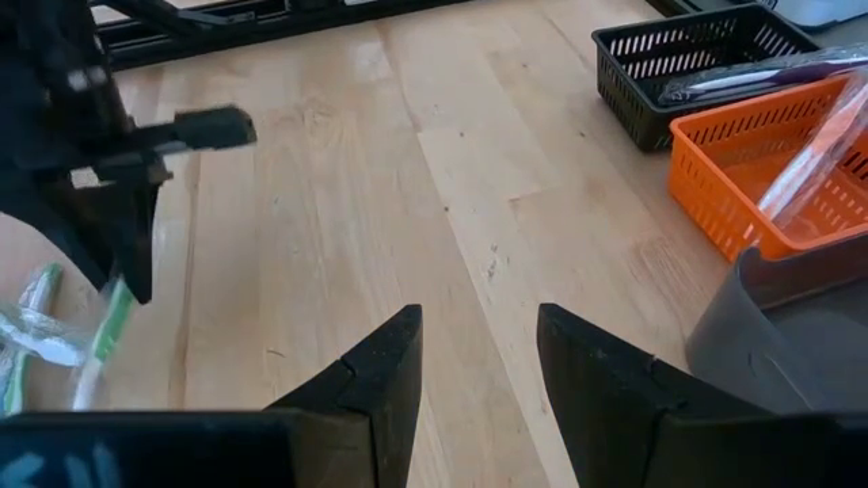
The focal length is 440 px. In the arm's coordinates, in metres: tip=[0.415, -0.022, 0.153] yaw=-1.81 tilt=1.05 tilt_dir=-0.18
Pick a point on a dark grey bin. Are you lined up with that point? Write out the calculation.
Dark grey bin: at (779, 339)
Going straight down, the gripper lands at: (485, 465)
Offset right in the picture ≈ 0.121 m
Offset up in the picture ≈ 0.027 m
Picture right, in the arm's axes = (cos(yaw), sin(yaw)) = (cos(-1.81), sin(-1.81)) = (-0.237, -0.972)
Picture up, in the arm's axes = (-sin(yaw), cos(yaw)) = (0.972, -0.237)
Move = offset right × picture right + offset up × picture up = 0.121 × (-0.237, -0.972) + 0.027 × (0.972, -0.237) = (-0.002, -0.124) m
Goal = tip + move = (0.415, -0.022) + (-0.002, -0.124) = (0.413, -0.146) m
Length of the move = √((-0.002)² + (-0.124)²) = 0.124 m
Lined up (within 0.02 m)? 0.124 ≥ 0.02, so no
